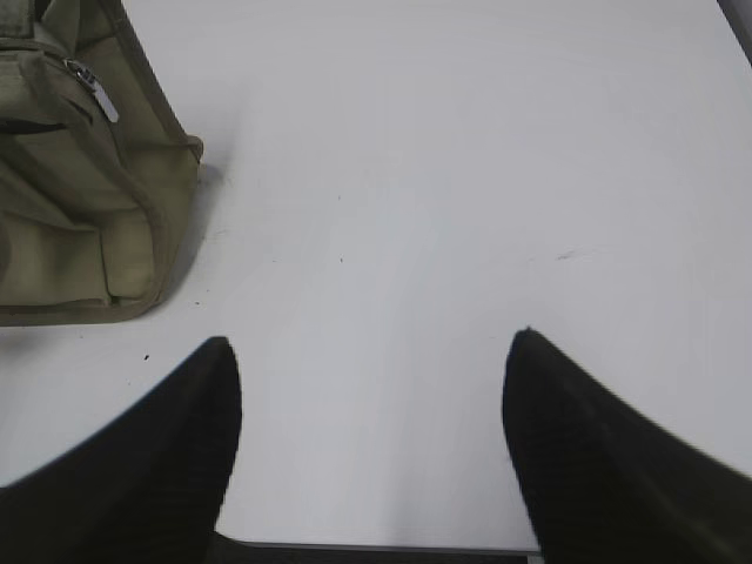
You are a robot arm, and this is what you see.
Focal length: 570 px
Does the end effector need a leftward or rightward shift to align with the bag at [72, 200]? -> left
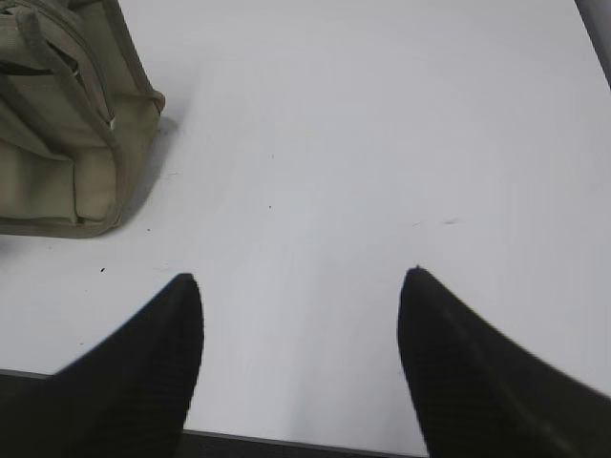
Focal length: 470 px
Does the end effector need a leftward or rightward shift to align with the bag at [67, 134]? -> left
